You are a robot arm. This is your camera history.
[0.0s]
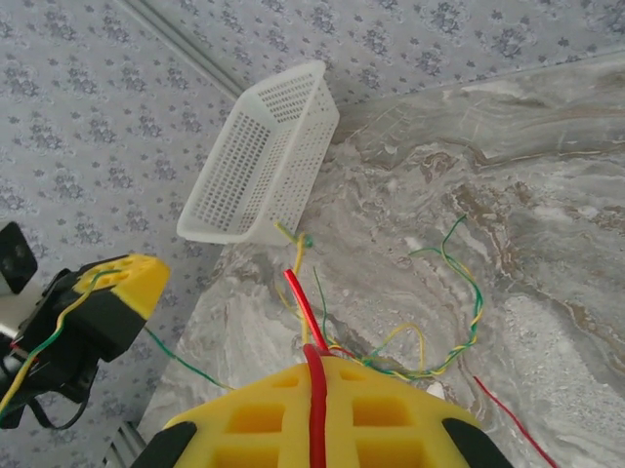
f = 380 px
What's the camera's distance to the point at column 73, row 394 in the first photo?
approx. 26.6 cm
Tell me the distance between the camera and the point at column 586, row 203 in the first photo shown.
approx. 37.4 cm
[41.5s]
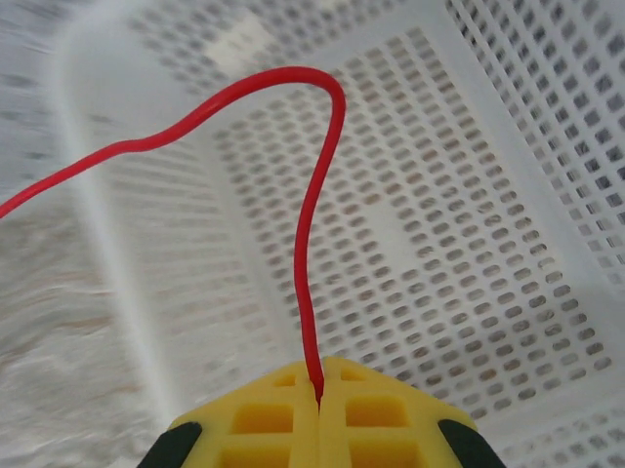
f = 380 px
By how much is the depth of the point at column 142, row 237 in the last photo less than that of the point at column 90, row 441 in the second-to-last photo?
52.4 cm
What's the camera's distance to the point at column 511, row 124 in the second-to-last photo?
approx. 47.2 cm
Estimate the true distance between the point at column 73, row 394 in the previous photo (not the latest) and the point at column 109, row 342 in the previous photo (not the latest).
approx. 4.0 cm
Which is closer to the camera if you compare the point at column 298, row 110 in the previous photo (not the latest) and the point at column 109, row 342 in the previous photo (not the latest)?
the point at column 109, row 342 in the previous photo (not the latest)
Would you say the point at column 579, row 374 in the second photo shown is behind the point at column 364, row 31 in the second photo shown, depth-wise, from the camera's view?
nope
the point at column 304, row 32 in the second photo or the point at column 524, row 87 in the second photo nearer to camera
the point at column 524, row 87 in the second photo
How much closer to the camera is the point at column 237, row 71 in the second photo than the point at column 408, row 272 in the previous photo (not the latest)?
21.3 cm
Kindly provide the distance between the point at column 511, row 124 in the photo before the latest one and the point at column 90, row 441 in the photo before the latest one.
approx. 89.3 cm
